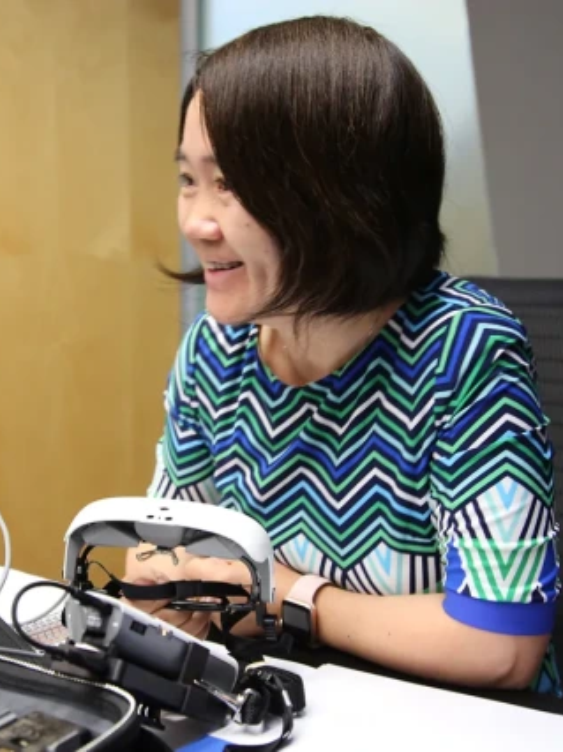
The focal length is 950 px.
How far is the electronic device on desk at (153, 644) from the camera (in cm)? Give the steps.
Opposite edges: (11, 621), (274, 621)
Physical size ≈ 19.6 cm
Size in pixels = 274 − 11 = 263 px
Distance from the camera = focal length × physical size ÷ size in pixels = 950 × 19.6 ÷ 263 = 70.8 cm
